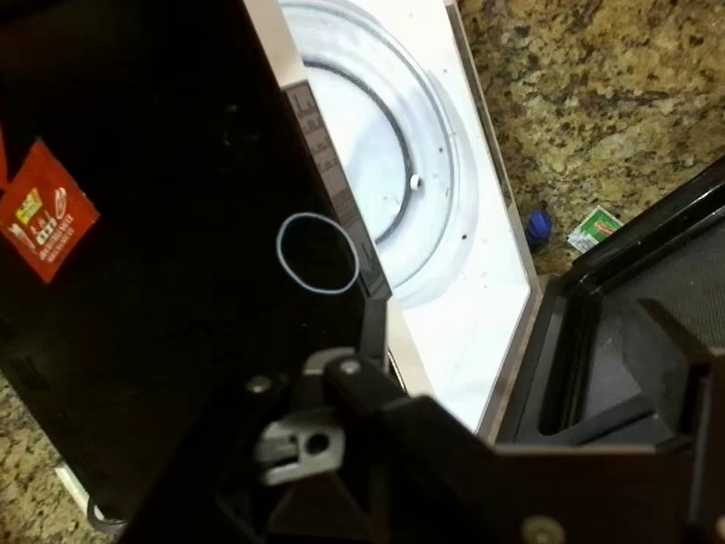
What distance separates the microwave at (171, 341) from the speckled granite countertop at (625, 99)? approximately 36.8 cm
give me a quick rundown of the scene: A microwave sits on a speckled granite countertop with its door open, showing a lit white interior and a glass turntable. A red packet and a thin pale ring are on its black top, and a small blue cap and a green packet lie on the counter nearby. Part of the gripper shows at the bottom of the view.
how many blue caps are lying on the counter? just one
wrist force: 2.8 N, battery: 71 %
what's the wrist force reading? 2.8 N
Where along the depth axis is the speckled granite countertop at (625, 99), counting from the camera? approximately 41.6 cm
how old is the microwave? can't tell from the photo
